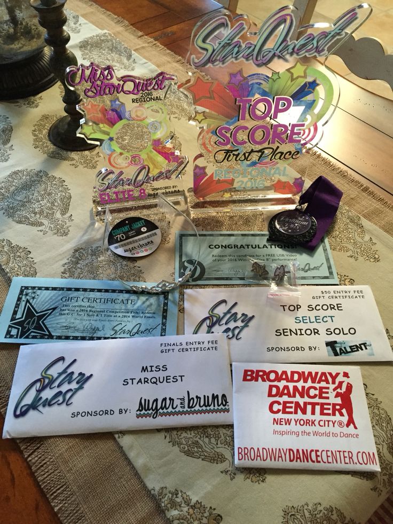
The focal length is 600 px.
Work out whether the white envelope located at [119, 385] or the medal is the more distant one.

medal

Work out whether the surface at [224, 262] or the surface at [56, 449] is the more distant one.

surface at [224, 262]

How far back from the lens is the purple ribbon? (Unit: cm) Digits only.

80.8

Say whether the surface at [251, 176] is located less than 100 cm from the camera that shot this.

yes

Judge whether the surface at [288, 310] lies more than 56 cm away from the camera.

yes

